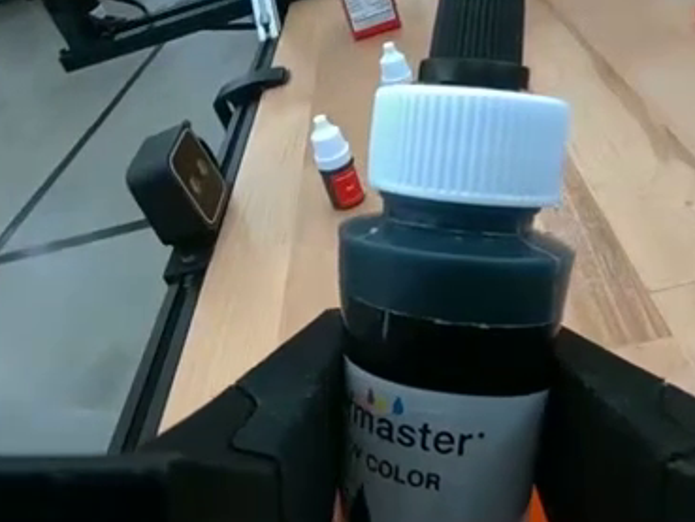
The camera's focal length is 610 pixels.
The fingertips will meet the white ribbed cap at (469,147) after a gripper-frame move of 0.003m to the right, 0.038m up and 0.019m back.
